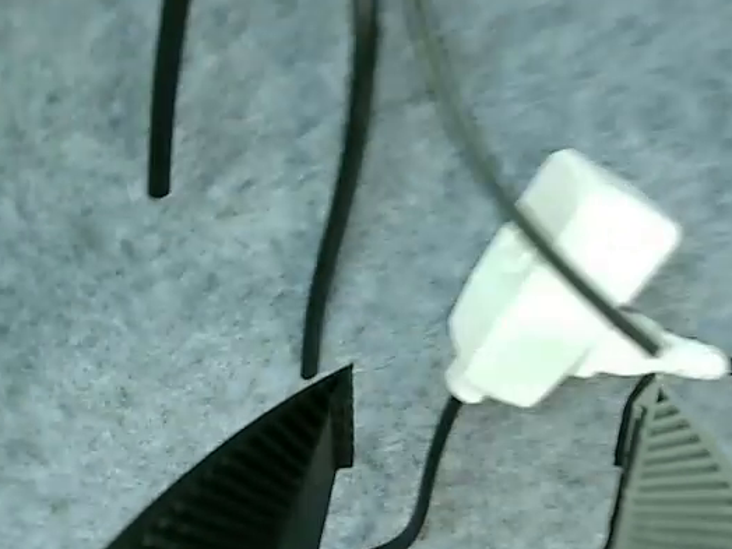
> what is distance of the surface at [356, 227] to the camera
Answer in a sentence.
The depth at the surface at [356, 227] is 14.2 cm.
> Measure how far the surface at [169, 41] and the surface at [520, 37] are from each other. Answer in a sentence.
Taking depth into account, the surface at [169, 41] and the surface at [520, 37] are 6.6 cm apart.
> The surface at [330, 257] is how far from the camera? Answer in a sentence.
The estimated depth of the surface at [330, 257] from the camera is 14.5 cm.
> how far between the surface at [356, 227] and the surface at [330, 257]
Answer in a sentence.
In the real scene, the surface at [356, 227] and the surface at [330, 257] are separated by 1.0 cm, point to point.
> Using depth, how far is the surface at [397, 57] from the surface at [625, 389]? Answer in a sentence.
The estimated distance from the surface at [625, 389] to the surface at [397, 57] is 10.7 cm.
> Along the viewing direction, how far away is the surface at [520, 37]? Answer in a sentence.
The surface at [520, 37] lies at roughly 12.1 cm from the camera.
